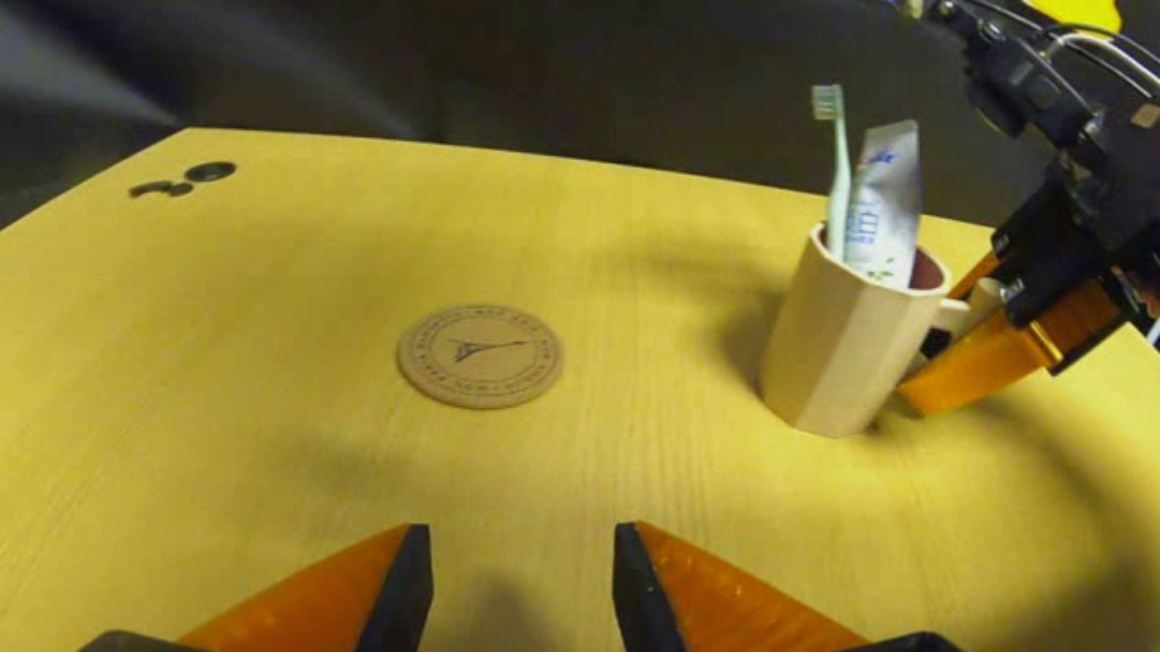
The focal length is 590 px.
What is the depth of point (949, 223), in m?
0.559
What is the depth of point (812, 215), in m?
0.540
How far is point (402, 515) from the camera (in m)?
0.221
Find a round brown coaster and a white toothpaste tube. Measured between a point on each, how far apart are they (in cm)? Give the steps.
Round brown coaster: pixel (476, 349), depth ≈ 32.3 cm
White toothpaste tube: pixel (883, 208), depth ≈ 26.2 cm
Offset across the image ≈ 22.9 cm
Depth offset = 32.3 - 26.2 = 6.1 cm
Straight-line distance = √(offset across the image² + depth offset²) = √(22.9² + 6.1²) = 23.7 cm
